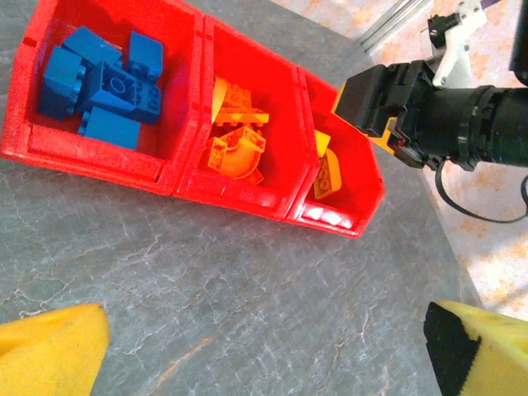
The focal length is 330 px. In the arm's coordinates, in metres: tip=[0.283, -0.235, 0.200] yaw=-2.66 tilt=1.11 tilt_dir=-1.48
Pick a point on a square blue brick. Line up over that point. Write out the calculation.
Square blue brick: at (103, 125)
Going straight down, the gripper lands at: (102, 357)
Offset right in the image ≈ -0.045 m
Offset up in the image ≈ 0.162 m
Image right, in the arm's axes = (cos(yaw), sin(yaw)) = (cos(-2.66), sin(-2.66)) = (-0.886, -0.463)
Image up, in the arm's axes = (-sin(yaw), cos(yaw)) = (0.463, -0.886)
Move = offset right × image right + offset up × image up = -0.045 × (-0.886, -0.463) + 0.162 × (0.463, -0.886) = (0.115, -0.123) m
New position = tip + move = (0.283, -0.235) + (0.115, -0.123) = (0.398, -0.358) m
Distance to move = √(0.115² + (-0.123)²) = 0.168 m
Lined up before the move (within 0.02 m)? 0.168 ≥ 0.02, so no
